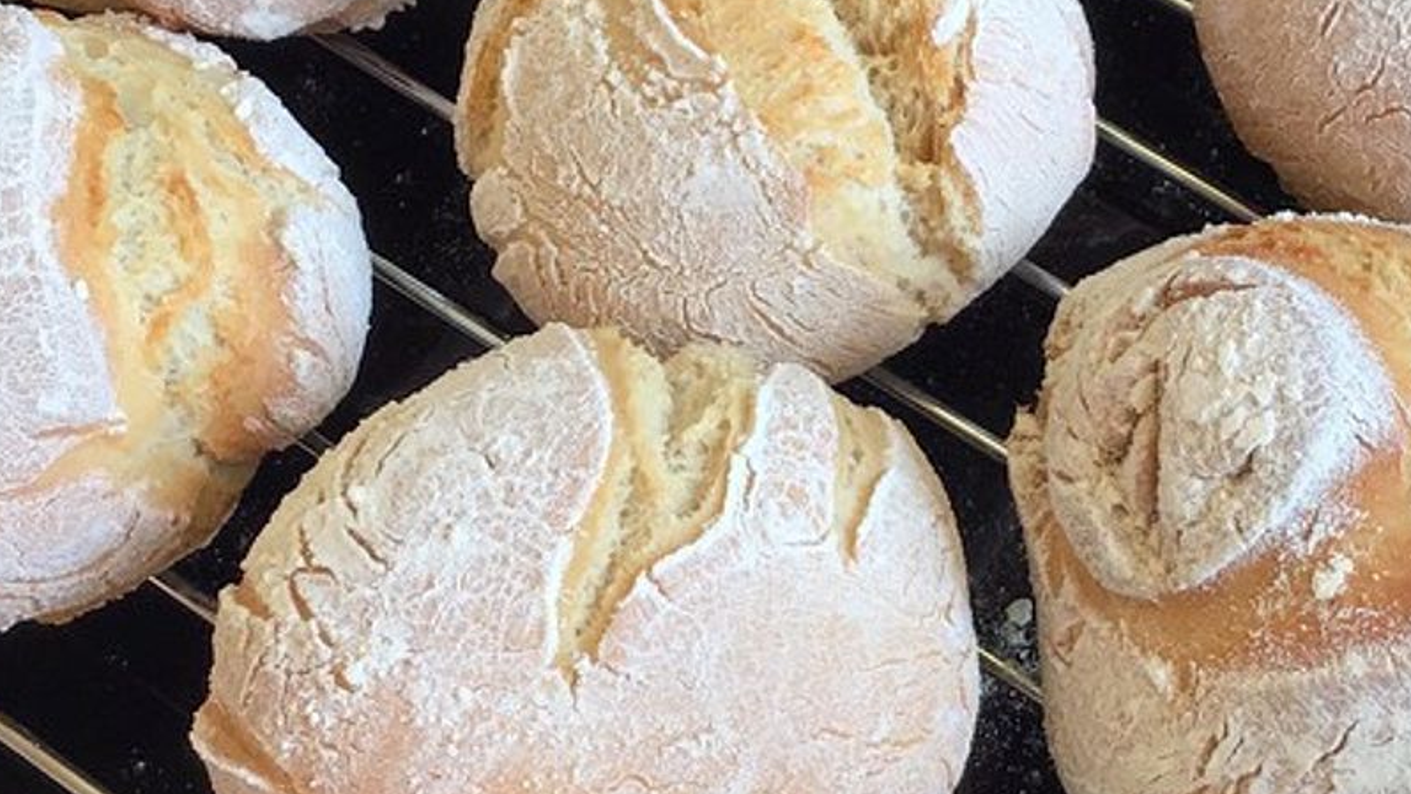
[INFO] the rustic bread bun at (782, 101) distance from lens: 49.6cm
